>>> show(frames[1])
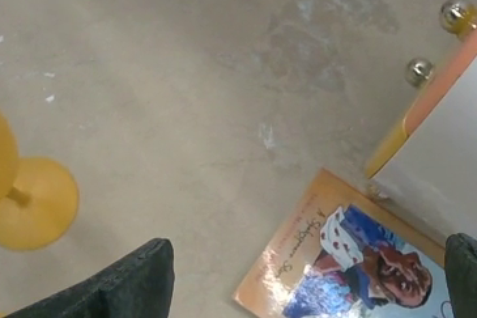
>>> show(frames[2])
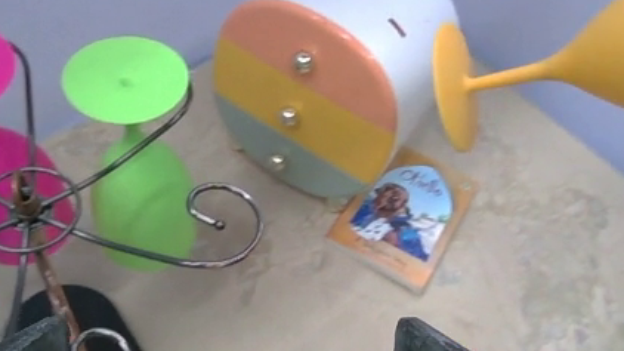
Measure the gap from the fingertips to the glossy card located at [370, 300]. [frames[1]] 26.8 cm, roughly.
